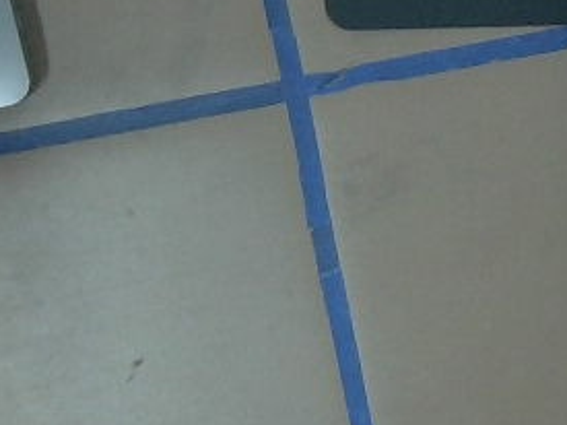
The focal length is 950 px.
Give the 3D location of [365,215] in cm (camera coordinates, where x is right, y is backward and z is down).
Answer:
(3.7, -42.4, 0.1)

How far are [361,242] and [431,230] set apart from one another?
0.032 metres

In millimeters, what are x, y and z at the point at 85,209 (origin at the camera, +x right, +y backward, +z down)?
(-86, -432, -2)

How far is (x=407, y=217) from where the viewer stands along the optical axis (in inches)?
16.64

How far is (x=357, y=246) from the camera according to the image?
1.404ft

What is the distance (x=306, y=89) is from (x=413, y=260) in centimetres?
9.1

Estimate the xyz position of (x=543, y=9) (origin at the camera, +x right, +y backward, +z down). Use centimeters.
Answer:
(11.1, -39.3, -8.6)

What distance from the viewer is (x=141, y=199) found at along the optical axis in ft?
1.409

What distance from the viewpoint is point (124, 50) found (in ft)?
1.353

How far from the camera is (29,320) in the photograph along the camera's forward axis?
448 mm

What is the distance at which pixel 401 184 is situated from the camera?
0.419 m

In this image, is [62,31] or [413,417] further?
[413,417]

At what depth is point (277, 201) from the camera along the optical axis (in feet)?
1.394

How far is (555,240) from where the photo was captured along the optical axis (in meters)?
0.420

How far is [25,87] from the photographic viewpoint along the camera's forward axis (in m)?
0.413

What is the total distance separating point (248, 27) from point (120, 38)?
0.179 ft

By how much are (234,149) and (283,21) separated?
60 millimetres

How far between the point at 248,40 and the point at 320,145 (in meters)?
0.055

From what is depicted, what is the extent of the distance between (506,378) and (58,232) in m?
0.212

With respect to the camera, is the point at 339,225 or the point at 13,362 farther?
the point at 13,362

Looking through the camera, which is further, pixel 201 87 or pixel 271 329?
pixel 271 329
